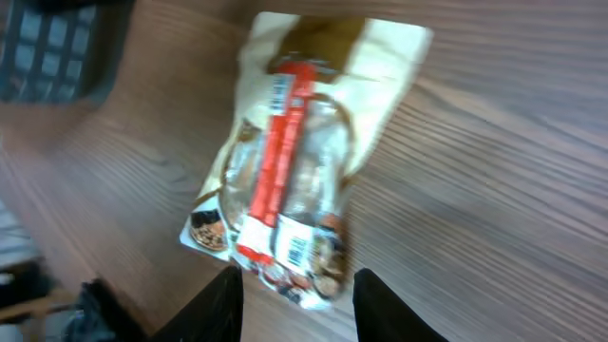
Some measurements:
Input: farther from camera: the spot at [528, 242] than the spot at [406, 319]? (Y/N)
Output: Y.
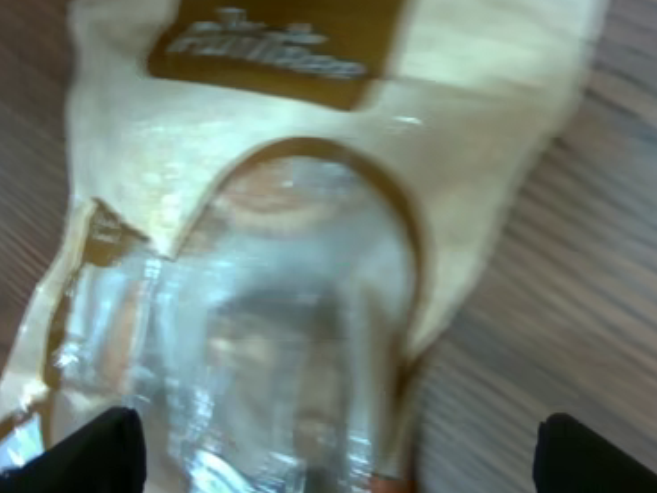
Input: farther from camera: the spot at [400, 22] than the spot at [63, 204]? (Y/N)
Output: N.
